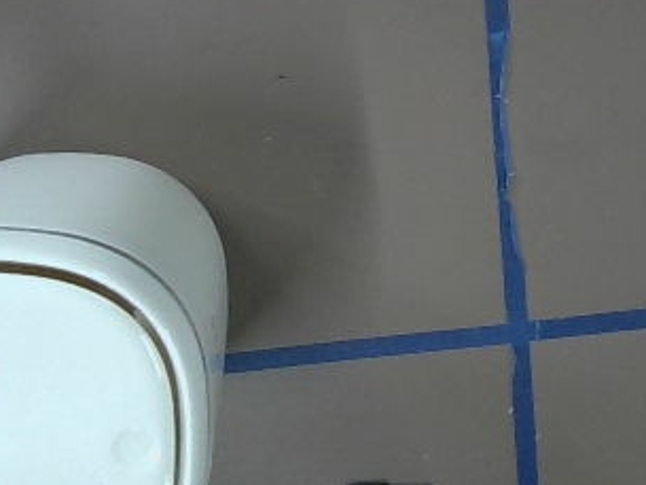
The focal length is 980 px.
> Estimate the distance from the camera to the spot at pixel x=496, y=30.
Roughly 40 cm from the viewpoint.
> Estimate the distance from the camera to the spot at pixel x=460, y=318.
Roughly 45 cm from the viewpoint.
> Estimate the distance from the camera to the spot at pixel x=240, y=92.
Roughly 41 cm from the viewpoint.
> Estimate the distance from the camera to the spot at pixel x=229, y=414.
Roughly 46 cm from the viewpoint.
> Estimate the distance from the camera to the spot at pixel x=447, y=159.
Roughly 42 cm from the viewpoint.
> Estimate the distance from the camera to the spot at pixel x=11, y=119.
Roughly 41 cm from the viewpoint.
